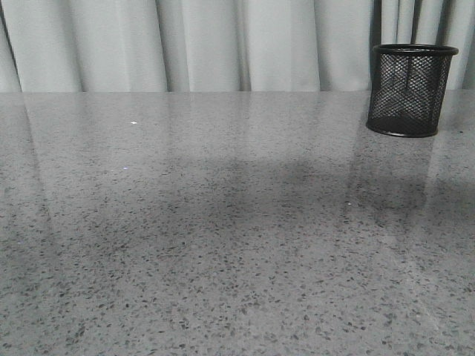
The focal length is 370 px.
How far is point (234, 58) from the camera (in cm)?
66.6
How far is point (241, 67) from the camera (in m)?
0.71
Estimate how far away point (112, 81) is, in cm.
70.5
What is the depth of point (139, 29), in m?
0.63
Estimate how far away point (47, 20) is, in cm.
62.3
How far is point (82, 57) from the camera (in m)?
0.69
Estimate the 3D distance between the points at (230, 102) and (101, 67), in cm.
25.6
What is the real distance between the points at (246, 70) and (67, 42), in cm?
32.6
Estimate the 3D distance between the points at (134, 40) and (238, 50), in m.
0.19
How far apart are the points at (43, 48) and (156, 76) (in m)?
0.20
